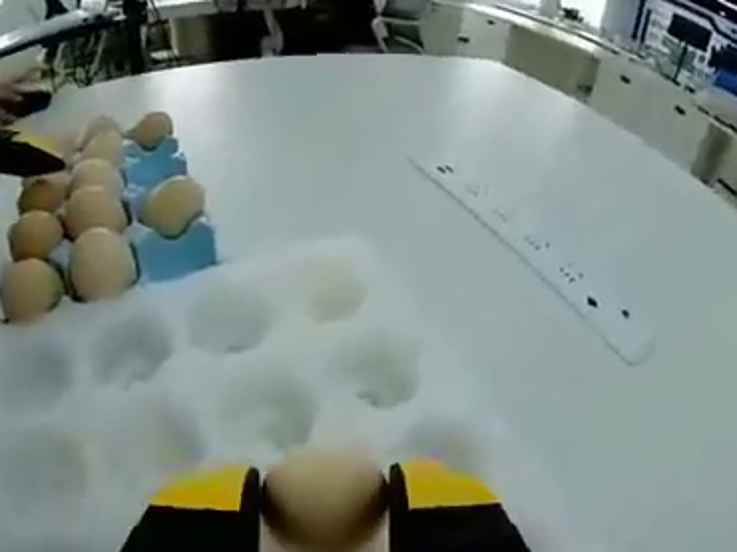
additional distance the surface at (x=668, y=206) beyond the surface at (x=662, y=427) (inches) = 10.7
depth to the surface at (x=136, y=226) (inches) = 9.1
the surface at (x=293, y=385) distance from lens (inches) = 6.9
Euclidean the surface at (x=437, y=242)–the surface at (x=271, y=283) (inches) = 5.9
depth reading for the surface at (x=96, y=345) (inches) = 6.6
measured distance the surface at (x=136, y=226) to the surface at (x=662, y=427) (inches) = 14.3
